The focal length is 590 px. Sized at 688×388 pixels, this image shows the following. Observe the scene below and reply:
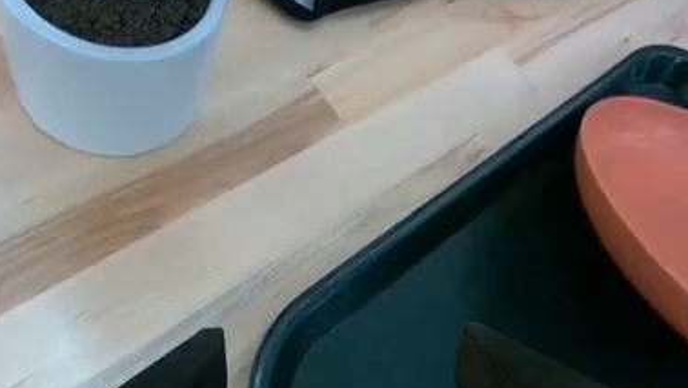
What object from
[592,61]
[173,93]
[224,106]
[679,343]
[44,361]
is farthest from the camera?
[592,61]

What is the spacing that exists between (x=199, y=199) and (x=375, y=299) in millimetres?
103

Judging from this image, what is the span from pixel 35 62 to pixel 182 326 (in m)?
0.128

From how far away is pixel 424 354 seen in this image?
0.298 m

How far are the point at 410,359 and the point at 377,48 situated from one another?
200 mm

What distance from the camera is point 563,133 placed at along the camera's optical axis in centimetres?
40.1

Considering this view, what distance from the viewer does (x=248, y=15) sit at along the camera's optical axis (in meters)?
0.362

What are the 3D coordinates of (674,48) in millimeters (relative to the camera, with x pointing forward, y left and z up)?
(475, -244, 107)

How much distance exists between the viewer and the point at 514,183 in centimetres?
37.5

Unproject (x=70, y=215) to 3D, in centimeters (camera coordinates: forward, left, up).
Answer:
(26.5, 12.8, -1.0)

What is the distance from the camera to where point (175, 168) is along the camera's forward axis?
0.975 feet

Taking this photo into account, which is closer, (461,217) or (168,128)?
(168,128)

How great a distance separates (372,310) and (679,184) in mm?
217

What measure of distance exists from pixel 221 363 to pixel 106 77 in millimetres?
177

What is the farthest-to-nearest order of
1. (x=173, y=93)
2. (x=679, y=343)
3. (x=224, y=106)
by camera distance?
(x=679, y=343)
(x=224, y=106)
(x=173, y=93)

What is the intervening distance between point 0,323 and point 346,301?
0.156 m

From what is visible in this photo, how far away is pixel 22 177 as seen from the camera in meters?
0.265

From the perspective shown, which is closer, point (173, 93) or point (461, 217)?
point (173, 93)

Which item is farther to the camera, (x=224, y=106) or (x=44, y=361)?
(x=224, y=106)

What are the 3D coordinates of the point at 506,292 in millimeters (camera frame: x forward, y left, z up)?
(336, -90, -56)

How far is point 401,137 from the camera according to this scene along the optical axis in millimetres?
364

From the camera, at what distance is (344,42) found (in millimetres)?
382

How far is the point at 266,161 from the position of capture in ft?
1.049
